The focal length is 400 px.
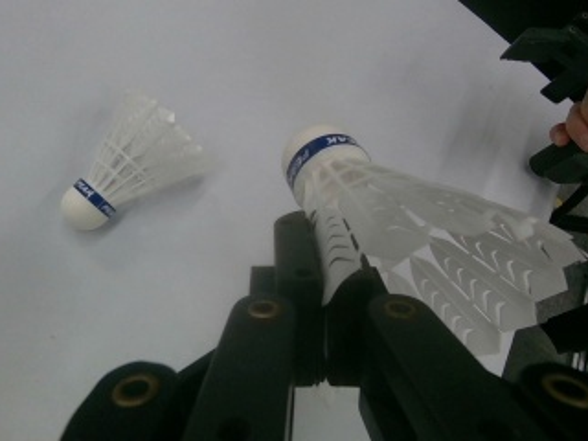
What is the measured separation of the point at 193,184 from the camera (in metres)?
0.257

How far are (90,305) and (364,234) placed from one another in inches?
6.82

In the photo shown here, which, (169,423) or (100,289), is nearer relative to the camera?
(169,423)

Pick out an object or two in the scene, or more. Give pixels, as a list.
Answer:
- white shuttlecock (394, 212)

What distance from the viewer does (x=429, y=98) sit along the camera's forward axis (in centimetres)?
37.2

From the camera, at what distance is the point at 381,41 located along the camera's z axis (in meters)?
0.375

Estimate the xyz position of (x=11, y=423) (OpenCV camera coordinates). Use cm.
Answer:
(-13.4, 9.6, 18.0)

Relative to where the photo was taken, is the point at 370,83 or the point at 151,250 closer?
the point at 151,250

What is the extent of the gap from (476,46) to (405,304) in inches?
17.23

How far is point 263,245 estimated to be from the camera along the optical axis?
0.859 feet

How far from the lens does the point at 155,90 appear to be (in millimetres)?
269

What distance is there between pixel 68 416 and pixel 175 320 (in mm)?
68

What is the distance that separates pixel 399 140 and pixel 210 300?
209 millimetres

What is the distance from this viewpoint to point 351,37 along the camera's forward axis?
36.2cm

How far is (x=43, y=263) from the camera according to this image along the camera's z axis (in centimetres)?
20.7

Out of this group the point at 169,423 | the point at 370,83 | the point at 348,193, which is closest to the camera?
the point at 169,423

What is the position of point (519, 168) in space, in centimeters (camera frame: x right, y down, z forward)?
(21.2, -5.0, 38.8)

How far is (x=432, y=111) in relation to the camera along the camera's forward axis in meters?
0.369
